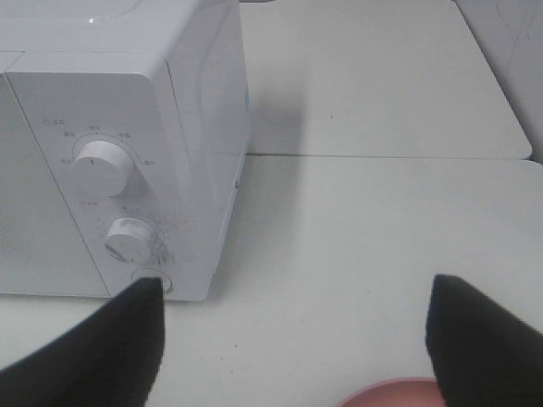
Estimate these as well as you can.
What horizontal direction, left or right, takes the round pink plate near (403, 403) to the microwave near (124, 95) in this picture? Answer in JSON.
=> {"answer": "left"}
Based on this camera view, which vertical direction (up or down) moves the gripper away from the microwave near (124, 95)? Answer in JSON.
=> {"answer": "down"}
